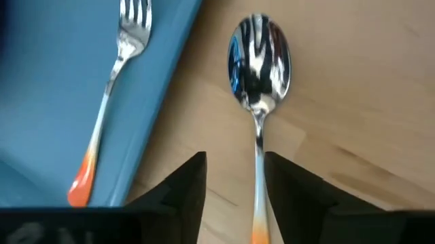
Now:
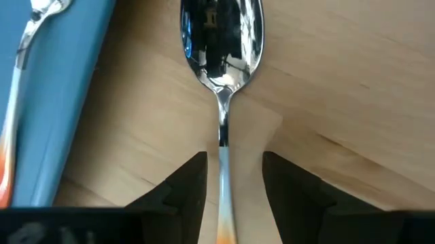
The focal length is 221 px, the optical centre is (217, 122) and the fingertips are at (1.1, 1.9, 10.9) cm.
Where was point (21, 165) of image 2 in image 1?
[101, 168]
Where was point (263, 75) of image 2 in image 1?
[291, 100]
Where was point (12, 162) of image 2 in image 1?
[94, 164]
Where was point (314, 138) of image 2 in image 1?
[334, 150]
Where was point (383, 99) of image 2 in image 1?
[390, 118]
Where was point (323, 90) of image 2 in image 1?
[340, 111]
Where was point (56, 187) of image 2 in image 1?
[129, 186]
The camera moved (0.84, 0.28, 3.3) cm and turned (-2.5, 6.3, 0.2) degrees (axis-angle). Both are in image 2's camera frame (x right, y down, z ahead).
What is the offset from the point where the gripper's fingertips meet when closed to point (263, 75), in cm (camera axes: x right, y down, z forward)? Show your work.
Match in image 1: (291, 100)
Lens distortion: small
Without the rotation = (291, 100) rotated by (2.5, -6.3, -0.2) degrees = (265, 91)
Disparity in y = 91 - 75 = 16 px
Pixels from centre = 91 - 122 = -31 px
Depth = (focal length * move down - pixels from centre * move ahead) / disparity = (221 * 0.28 - (-31) * 3.3) / 16 = (61.88 - (-102.3)) / 16 = 164.18 / 16 = 10.3 cm
Right of the camera = (x - centre x) * depth / focal length = (263 - 217) * 10.3 / 221 = 2.1 cm
Down from the camera = (y - centre y) * depth / focal length = (75 - 122) * 10.3 / 221 = -2.2 cm
From the fingertips = (right, down, depth) - fingertips = (2.1, -2.2, 10.3) - (1.1, 1.9, 10.9) = (1.0, -4.1, -0.6) cm
If I closed now, would that point be between the fingertips? no
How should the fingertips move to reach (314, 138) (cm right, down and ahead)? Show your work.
Match in image 1: (334, 150)
Lens distortion: small, but the parallax is too slight for a reliable depth
Estimated depth: about 10.2 cm
Right of the camera = (x - centre x) * depth / focal length = (314 - 217) * 10.2 / 221 = 4.5 cm
Down from the camera = (y - centre y) * depth / focal length = (138 - 122) * 10.2 / 221 = 0.7 cm
From the fingertips = (right, down, depth) - fingertips = (4.5, 0.7, 10.2) - (1.1, 1.9, 10.9) = (3.4, -1.2, -0.7) cm
If I closed now, would that point be between the fingertips? maybe
